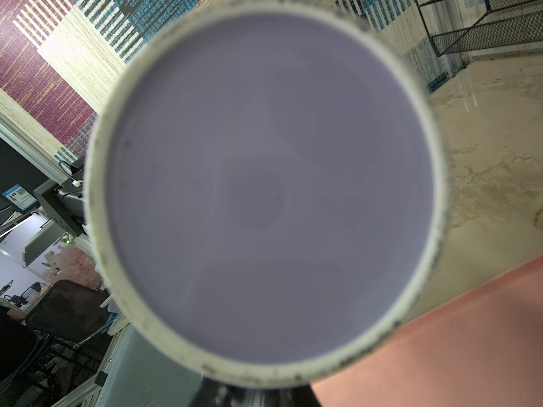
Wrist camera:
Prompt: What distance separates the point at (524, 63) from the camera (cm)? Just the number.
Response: 48.7

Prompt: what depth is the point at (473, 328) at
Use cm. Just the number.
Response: 25.6

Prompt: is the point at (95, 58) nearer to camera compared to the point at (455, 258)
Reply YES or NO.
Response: NO

